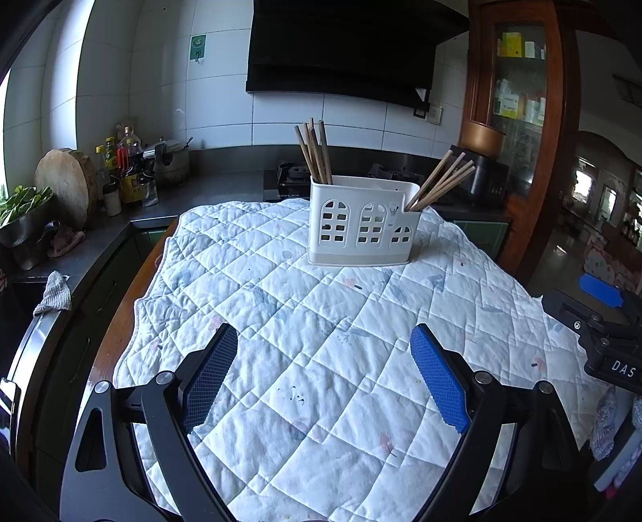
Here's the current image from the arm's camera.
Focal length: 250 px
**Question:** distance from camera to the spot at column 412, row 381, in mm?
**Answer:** ~243 millimetres

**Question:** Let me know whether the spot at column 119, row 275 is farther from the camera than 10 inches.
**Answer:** Yes

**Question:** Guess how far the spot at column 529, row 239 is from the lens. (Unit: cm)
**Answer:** ~87.1 centimetres

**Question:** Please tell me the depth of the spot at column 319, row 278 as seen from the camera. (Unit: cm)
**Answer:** ~39.9 centimetres

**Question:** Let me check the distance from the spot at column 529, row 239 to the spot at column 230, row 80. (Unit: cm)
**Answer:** ~156.7 centimetres

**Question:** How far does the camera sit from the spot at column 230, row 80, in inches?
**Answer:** ~33.2 inches

